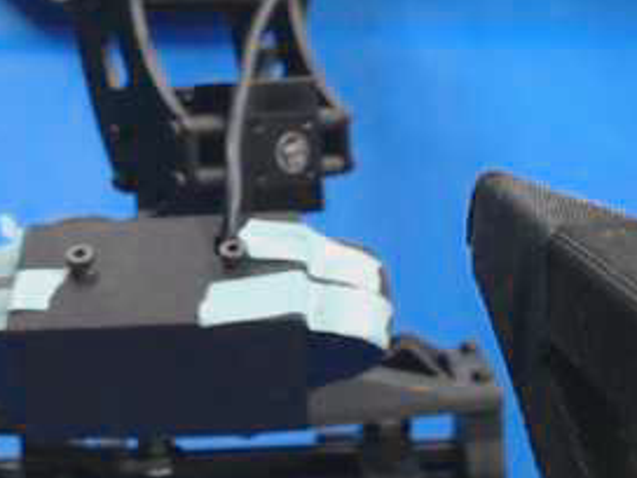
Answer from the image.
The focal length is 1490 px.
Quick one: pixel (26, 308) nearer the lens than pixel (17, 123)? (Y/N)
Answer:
Y.
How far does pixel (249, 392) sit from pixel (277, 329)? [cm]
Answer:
Roughly 1.4 centimeters.
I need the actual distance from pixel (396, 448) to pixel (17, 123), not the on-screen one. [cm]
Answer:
Roughly 34.3 centimeters.
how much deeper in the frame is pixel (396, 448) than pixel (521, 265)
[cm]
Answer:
Roughly 16.2 centimeters.
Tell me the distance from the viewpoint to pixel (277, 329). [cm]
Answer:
Roughly 24.5 centimeters.
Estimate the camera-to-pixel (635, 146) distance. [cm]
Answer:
Roughly 62.8 centimeters.
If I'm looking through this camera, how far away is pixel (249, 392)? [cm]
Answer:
Roughly 25.2 centimeters.
